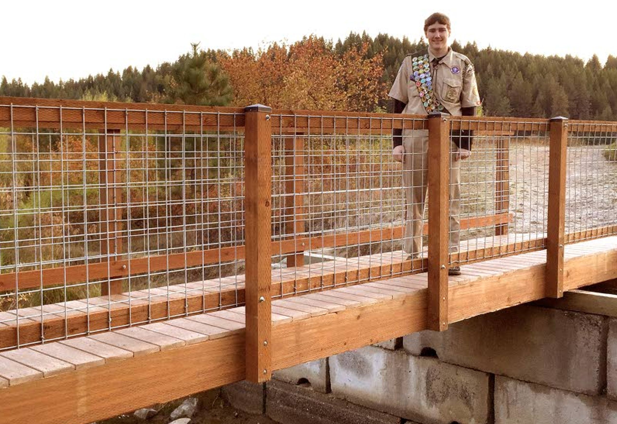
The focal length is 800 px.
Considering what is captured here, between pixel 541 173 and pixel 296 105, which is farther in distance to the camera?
pixel 296 105

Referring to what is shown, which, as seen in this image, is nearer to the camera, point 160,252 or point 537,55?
point 160,252

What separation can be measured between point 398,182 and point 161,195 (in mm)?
5178

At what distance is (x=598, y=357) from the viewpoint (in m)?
6.43

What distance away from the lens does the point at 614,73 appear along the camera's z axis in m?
26.2

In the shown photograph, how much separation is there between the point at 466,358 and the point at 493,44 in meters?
21.3

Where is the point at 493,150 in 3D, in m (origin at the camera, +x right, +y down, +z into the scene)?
(1.47, -0.48, 6.45)

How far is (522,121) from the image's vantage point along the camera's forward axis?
19.4ft

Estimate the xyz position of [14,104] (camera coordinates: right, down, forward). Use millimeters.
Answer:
(-1198, -436, 3224)

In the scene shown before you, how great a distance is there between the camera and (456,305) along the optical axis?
17.7 ft

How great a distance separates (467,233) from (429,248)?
13.0 ft

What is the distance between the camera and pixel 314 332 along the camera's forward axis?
14.7 ft

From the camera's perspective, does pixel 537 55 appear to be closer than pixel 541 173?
No

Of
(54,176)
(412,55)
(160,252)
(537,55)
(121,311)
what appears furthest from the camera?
(537,55)

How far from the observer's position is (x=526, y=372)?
269 inches

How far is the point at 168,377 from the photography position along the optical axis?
12.4ft

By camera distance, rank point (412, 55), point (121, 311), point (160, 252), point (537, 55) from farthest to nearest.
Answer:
point (537, 55), point (160, 252), point (412, 55), point (121, 311)

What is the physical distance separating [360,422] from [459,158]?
11.0 ft

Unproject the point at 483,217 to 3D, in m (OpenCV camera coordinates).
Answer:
(1.54, 0.05, 7.09)

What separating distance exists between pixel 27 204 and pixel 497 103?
640 inches

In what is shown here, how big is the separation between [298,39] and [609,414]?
66.0ft

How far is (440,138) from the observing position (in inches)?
196

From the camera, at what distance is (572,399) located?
6559mm
